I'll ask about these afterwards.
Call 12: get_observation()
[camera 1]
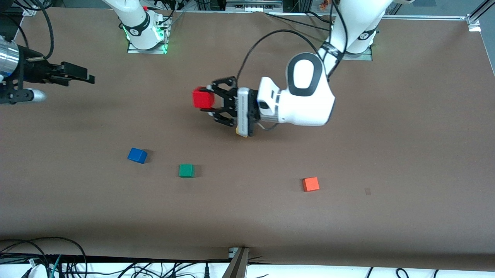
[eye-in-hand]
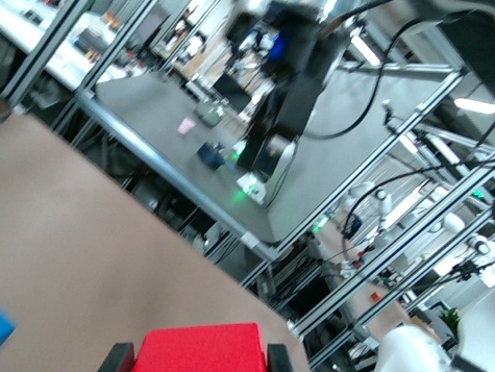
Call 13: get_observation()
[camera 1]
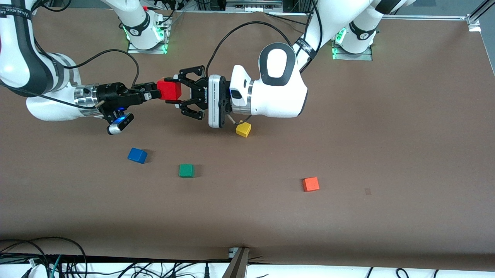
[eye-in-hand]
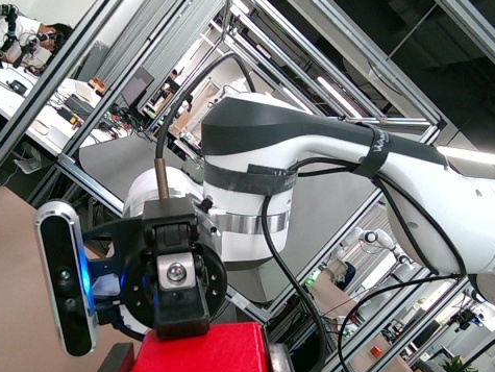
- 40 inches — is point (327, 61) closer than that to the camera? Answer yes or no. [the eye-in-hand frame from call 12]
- Yes.
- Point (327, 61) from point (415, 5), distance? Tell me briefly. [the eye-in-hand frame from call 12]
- The direct distance between point (327, 61) and point (415, 5) works out to 4.4 inches.
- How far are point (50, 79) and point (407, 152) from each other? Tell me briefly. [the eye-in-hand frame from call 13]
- A straight line from point (50, 79) to point (407, 152) would be 36.8 inches long.
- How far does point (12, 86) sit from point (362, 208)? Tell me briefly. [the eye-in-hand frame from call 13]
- The Euclidean distance from point (362, 208) to point (12, 86) measures 73.7 inches.
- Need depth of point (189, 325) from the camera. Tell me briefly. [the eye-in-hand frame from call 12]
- Point (189, 325) lies at roughly 37.1 inches from the camera.
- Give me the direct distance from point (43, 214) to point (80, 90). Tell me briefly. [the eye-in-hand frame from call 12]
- The segment joining point (43, 214) and point (80, 90) has a length of 40.5 inches.
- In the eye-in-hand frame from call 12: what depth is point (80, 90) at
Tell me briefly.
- Point (80, 90) sits 67.9 inches from the camera.
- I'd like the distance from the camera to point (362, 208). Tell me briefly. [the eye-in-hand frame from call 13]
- Point (362, 208) sits 83.8 inches from the camera.
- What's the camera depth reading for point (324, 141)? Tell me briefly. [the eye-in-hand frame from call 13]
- Looking through the camera, point (324, 141) is about 16.5 inches away.
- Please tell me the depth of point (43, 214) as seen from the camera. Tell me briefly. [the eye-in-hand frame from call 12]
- The range from the camera to point (43, 214) is 33.5 inches.
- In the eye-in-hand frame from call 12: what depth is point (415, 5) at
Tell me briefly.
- Point (415, 5) lies at roughly 18.3 inches from the camera.
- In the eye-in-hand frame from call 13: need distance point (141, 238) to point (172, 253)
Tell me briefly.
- The estimated distance from point (172, 253) to point (141, 238) is 2.8 inches.
